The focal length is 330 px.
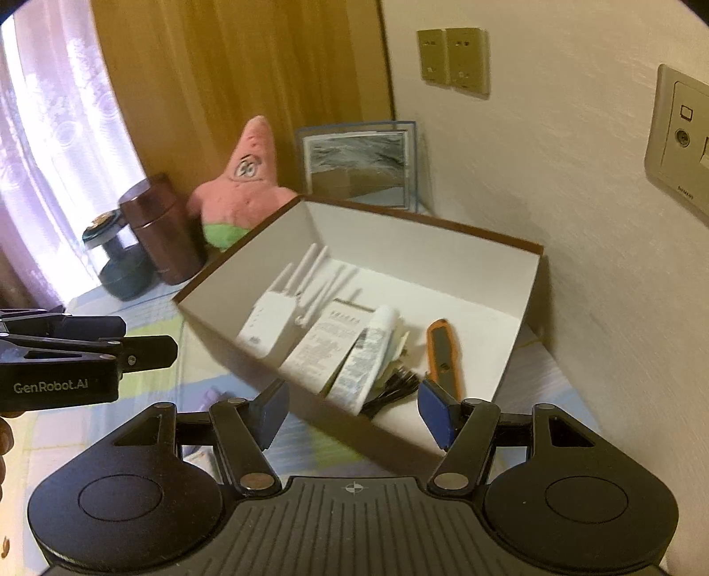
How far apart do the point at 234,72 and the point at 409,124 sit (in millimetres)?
315

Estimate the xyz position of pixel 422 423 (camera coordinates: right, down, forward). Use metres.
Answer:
(0.071, 0.116, 0.316)

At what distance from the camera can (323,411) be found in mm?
253

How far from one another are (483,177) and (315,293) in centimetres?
28.1

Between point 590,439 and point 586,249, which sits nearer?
point 590,439

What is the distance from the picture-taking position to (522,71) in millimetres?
235

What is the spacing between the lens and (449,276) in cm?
40.8

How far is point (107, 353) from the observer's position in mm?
126

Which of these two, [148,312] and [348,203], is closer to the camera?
[348,203]

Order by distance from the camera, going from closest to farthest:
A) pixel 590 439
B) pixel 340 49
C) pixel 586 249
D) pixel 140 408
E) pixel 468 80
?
pixel 590 439 → pixel 586 249 → pixel 468 80 → pixel 140 408 → pixel 340 49

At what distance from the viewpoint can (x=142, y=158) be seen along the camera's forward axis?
48.4cm

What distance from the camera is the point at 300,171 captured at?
0.57 meters

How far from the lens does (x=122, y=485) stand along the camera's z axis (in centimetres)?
4.7

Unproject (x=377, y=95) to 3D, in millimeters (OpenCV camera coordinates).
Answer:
(49, -401, 539)

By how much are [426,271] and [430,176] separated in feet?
0.70

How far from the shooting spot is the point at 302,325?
39.3cm

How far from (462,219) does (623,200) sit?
0.998ft

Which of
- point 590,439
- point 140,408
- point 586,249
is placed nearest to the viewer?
point 590,439

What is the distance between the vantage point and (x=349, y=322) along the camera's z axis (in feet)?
1.25

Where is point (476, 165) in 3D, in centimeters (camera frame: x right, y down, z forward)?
(16.5, -18.8, 39.2)

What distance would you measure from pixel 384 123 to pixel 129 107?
0.46 metres

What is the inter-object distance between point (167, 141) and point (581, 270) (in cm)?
65.2

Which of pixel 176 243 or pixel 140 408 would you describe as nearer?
pixel 140 408
